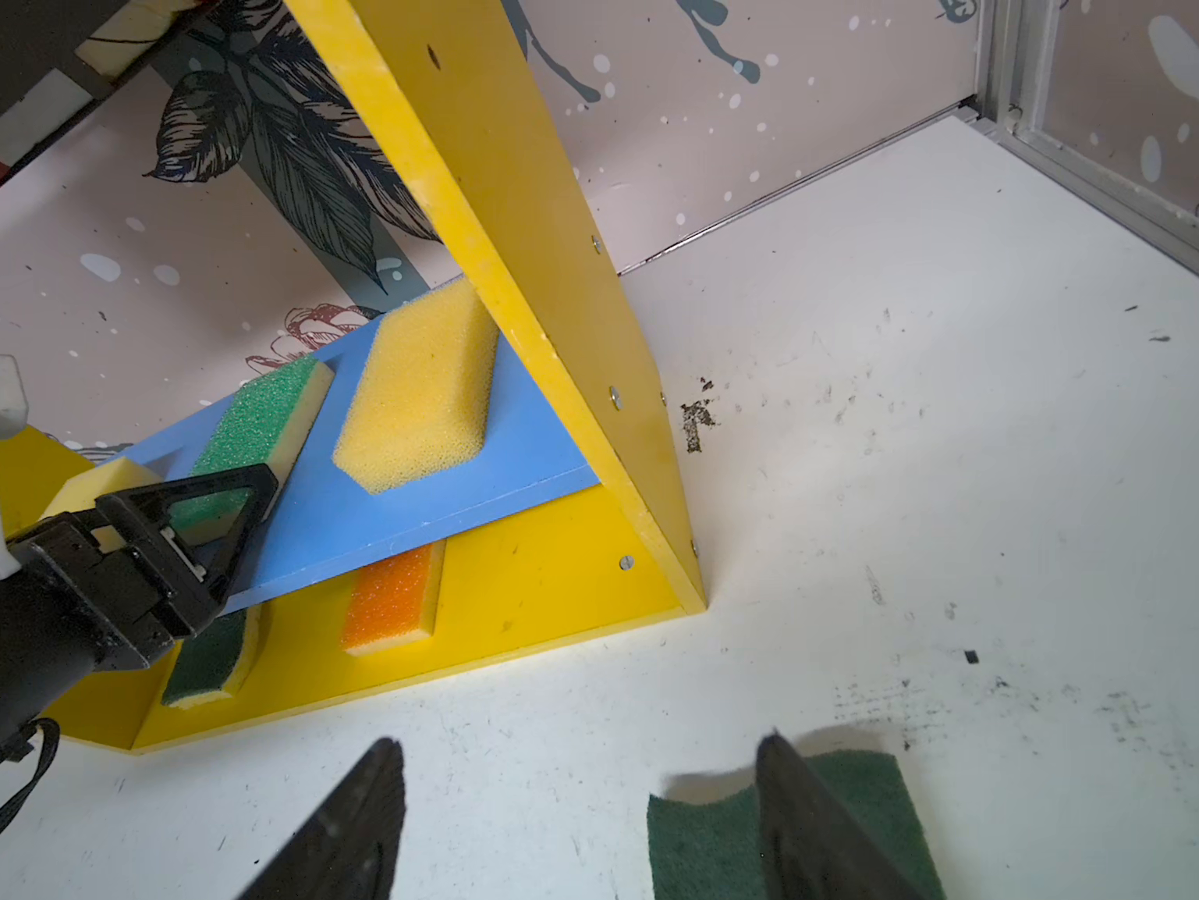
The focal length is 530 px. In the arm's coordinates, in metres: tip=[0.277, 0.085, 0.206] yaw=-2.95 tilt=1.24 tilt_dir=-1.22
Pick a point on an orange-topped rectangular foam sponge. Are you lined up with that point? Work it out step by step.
Orange-topped rectangular foam sponge: pixel (391, 606)
Where the gripper would land if it went straight down: (765, 880)
Gap right in the image ≈ -0.218 m
Gap up in the image ≈ 0.153 m
Image right, in the arm's axes = (cos(yaw), sin(yaw)) = (cos(-2.95), sin(-2.95)) = (-0.982, -0.190)
Image up, in the arm's axes = (-sin(yaw), cos(yaw)) = (0.190, -0.982)
Move = gap right × image right + gap up × image up = -0.218 × (-0.982, -0.190) + 0.153 × (0.190, -0.982) = (0.243, -0.109) m
New position = tip + move = (0.277, 0.085) + (0.243, -0.109) = (0.520, -0.024) m
Distance to move = √(0.243² + (-0.109)²) = 0.266 m
Lined up (within 0.02 m)? 0.266 ≥ 0.02, so no
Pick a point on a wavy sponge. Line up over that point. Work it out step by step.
Wavy sponge: pixel (418, 414)
Where the gripper would land if it went straight down: (765, 880)
Gap right in the image ≈ -0.088 m
Gap up in the image ≈ 0.146 m
Image right, in the arm's axes = (cos(yaw), sin(yaw)) = (cos(-2.95), sin(-2.95)) = (-0.982, -0.190)
Image up, in the arm's axes = (-sin(yaw), cos(yaw)) = (0.190, -0.982)
Move = gap right × image right + gap up × image up = -0.088 × (-0.982, -0.190) + 0.146 × (0.190, -0.982) = (0.114, -0.127) m
New position = tip + move = (0.277, 0.085) + (0.114, -0.127) = (0.391, -0.042) m
Distance to move = √(0.114² + (-0.127)²) = 0.171 m
Lined up to begin with (within 0.02 m)? 0.171 ≥ 0.02, so no
